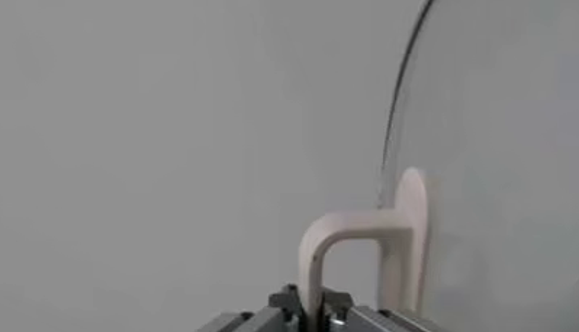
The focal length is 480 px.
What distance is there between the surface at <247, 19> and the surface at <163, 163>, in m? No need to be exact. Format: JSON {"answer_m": 0.20}
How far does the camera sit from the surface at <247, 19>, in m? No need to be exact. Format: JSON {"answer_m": 0.55}
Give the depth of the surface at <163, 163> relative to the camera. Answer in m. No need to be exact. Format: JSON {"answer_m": 0.60}
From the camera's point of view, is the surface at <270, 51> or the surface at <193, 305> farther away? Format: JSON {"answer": "surface at <193, 305>"}
